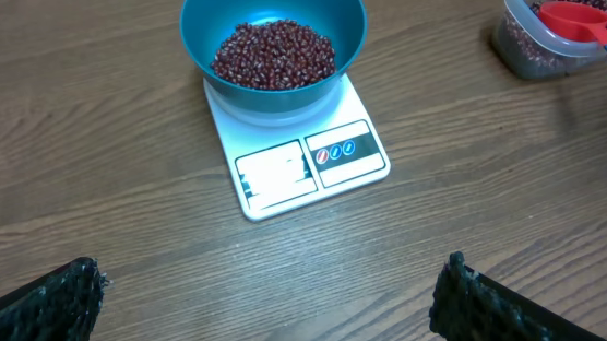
### Say whether the white scale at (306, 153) is left of the gripper.
Nope

### I'd like the distance from the camera to the white scale. (Unit: cm) Roughly is fine.
Approximately 35 centimeters.

